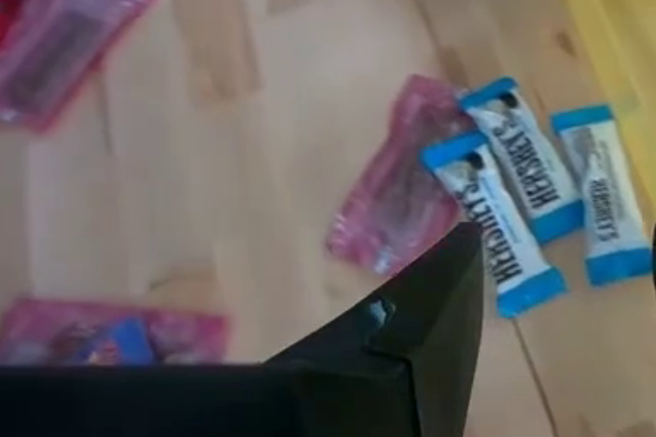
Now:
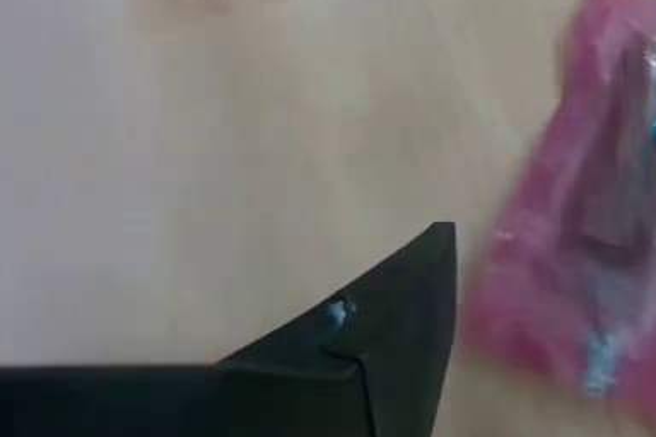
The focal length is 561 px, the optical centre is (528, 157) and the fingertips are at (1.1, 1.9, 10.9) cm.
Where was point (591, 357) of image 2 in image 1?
[379, 257]
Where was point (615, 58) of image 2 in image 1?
[413, 116]
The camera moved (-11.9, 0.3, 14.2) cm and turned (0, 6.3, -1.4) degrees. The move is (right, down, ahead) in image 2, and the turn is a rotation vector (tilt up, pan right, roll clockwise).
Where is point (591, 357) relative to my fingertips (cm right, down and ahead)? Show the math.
Match in image 1: (379, 257)
Lens distortion: small
With the camera's turn undone = (379, 257) rotated by (0, -6.3, 1.4) degrees = (308, 256)
Shift in x = 308 − 591 = -283 px
Pixels from centre = 308 − 528 = -220 px
Depth = (focal length × move right − pixels from centre × move ahead) / shift = (561 × (-11.9) − (-220) × 14.2) / (-283) = (-6675.9 − (-3124)) / (-283) = -3551.9 / (-283) = 12.6 cm
Right of the camera = (x − centre x) × depth / focal length = (591 − 528) × 12.6 / 561 = 1.4 cm
Down from the camera = (y − centre y) × depth / focal length = (357 − 157) × 12.6 / 561 = 4.5 cm
From the fingertips = (right, down, depth) − fingertips = (1.4, 4.5, 12.6) − (1.1, 1.9, 10.9) = (0.3, 2.6, 1.7) cm
Is that point where the fingertips would close? no
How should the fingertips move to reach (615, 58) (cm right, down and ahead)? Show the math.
Match in image 1: (413, 116)
Lens distortion: small
With the camera's turn undone = (413, 116) rotated by (0, -6.3, 1.4) degrees = (348, 111)
Shift in x = 348 − 615 = -267 px
Pixels from centre = 348 − 528 = -180 px
Depth = (focal length × move right − pixels from centre × move ahead) / shift = (561 × (-11.9) − (-180) × 14.2) / (-267) = (-6675.9 − (-2556)) / (-267) = -4119.9 / (-267) = 15.4 cm
Right of the camera = (x − centre x) × depth / focal length = (615 − 528) × 15.4 / 561 = 2.4 cm
Down from the camera = (y − centre y) × depth / focal length = (58 − 157) × 15.4 / 561 = -2.7 cm
From the fingertips = (right, down, depth) − fingertips = (2.4, -2.7, 15.4) − (1.1, 1.9, 10.9) = (1.3, -4.6, 4.5) cm
Is that point where the fingertips would close? no
